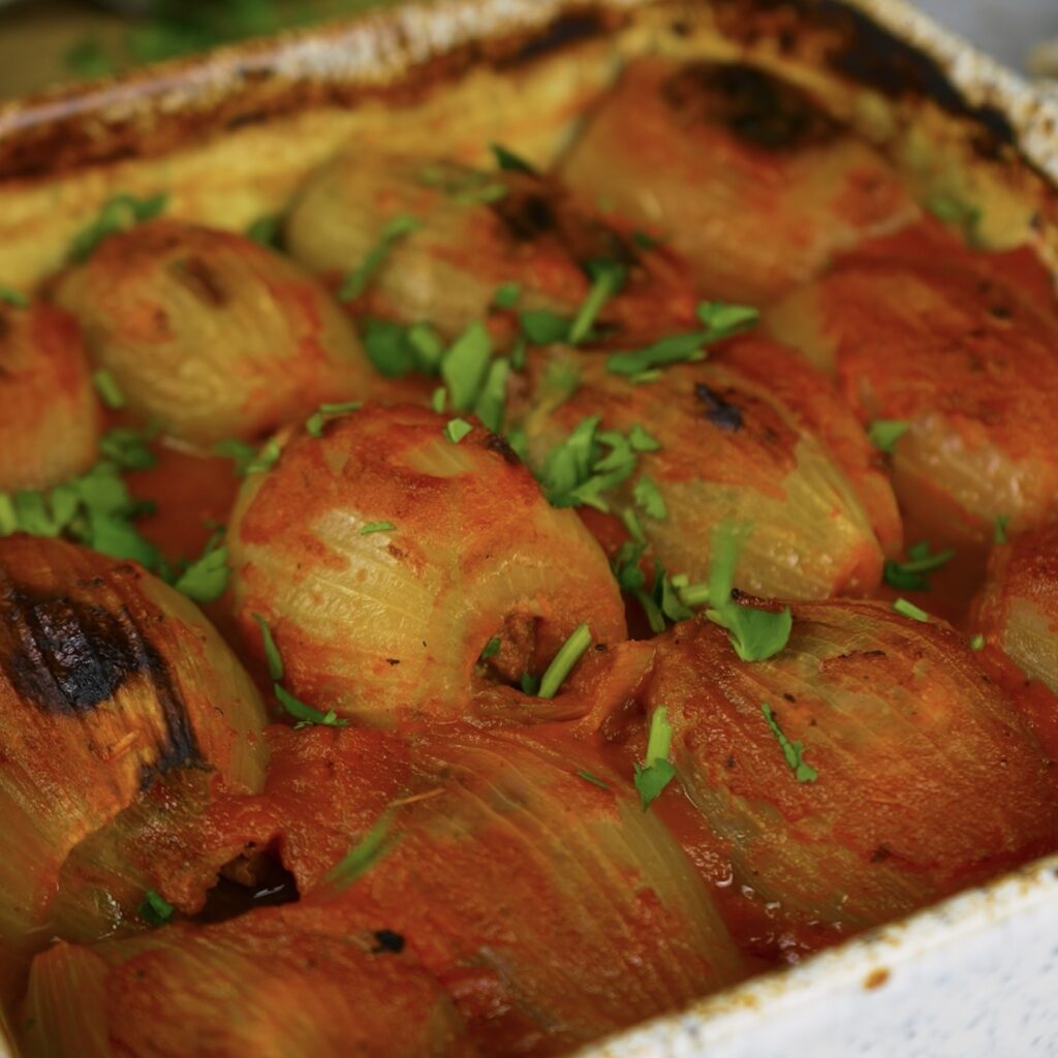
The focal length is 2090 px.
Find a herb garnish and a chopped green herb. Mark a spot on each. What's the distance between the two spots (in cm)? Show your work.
Herb garnish: at (655, 759), depth ~ 28.7 cm
Chopped green herb: at (735, 616), depth ~ 29.4 cm
Difference across the image ~ 2.3 cm
Depth difference = 29.4 - 28.7 = 0.7 cm
Total distance = sqrt(difference across the image**2 + depth difference**2) = sqrt(2.3**2 + 0.7**2) = 2.4 cm
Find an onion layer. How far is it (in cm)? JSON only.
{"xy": [409, 565], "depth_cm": 29.5}
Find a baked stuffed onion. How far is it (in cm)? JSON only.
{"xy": [473, 246], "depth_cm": 36.5}
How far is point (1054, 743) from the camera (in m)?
0.299
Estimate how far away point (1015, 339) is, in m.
0.345
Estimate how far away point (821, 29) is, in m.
0.416
